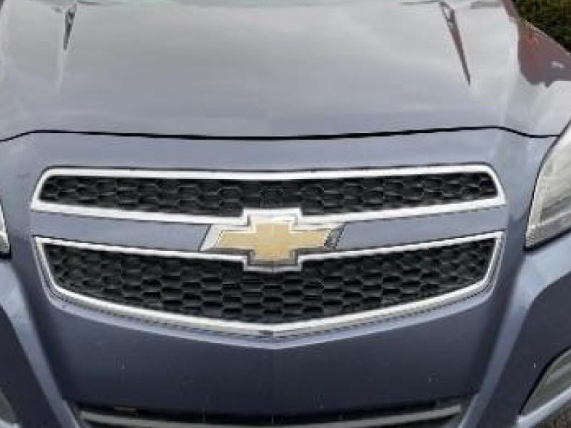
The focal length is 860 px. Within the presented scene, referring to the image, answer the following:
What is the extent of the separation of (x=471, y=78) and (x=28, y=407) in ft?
4.43

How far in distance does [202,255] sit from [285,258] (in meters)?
0.18

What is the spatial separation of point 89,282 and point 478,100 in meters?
1.02

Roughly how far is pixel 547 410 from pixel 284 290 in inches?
29.6

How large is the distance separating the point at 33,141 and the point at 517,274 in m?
1.14

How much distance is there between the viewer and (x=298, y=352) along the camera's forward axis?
1.84 metres

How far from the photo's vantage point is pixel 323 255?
6.04 ft

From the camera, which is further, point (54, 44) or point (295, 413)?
point (54, 44)

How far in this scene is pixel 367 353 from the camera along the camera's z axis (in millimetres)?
1864

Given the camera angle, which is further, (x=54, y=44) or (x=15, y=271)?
(x=54, y=44)

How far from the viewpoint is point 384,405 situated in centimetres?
192

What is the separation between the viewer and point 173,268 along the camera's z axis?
1.85 m

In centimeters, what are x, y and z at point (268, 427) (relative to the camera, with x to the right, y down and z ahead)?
(-4, 48, 192)

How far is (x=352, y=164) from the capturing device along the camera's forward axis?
6.14ft

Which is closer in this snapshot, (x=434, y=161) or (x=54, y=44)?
(x=434, y=161)

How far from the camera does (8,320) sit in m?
1.89

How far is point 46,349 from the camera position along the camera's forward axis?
1.88m

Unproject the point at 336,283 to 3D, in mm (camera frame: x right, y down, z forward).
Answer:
(110, 152, 1869)

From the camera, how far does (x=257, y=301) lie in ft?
6.09

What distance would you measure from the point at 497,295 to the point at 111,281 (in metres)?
0.86

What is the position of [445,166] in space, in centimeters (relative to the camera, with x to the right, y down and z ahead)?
(35, -11, 190)
